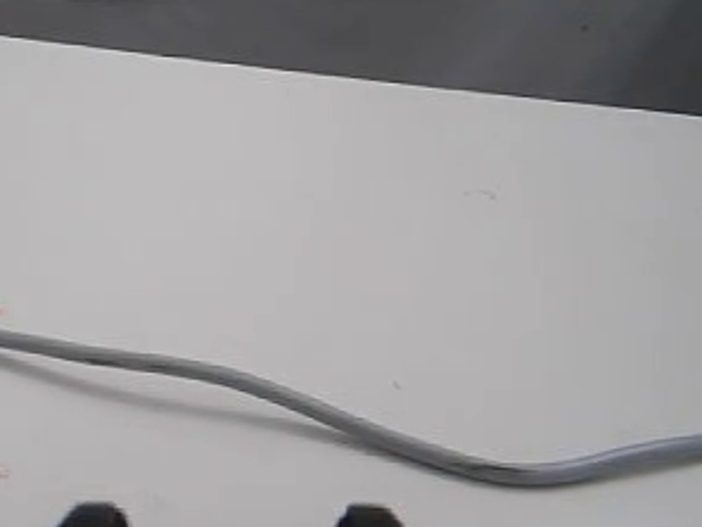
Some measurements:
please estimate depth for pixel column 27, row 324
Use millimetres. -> 452
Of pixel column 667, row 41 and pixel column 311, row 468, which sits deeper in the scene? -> pixel column 667, row 41
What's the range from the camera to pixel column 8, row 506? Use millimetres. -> 361
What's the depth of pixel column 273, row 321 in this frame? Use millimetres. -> 475
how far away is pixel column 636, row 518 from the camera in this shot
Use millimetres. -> 397
